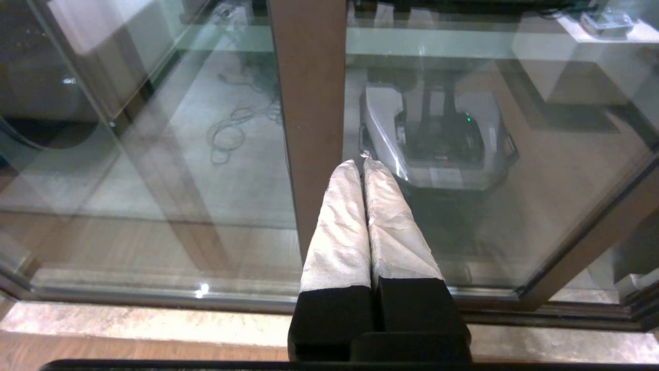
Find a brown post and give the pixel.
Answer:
(309, 103)

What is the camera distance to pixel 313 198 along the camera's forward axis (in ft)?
0.975
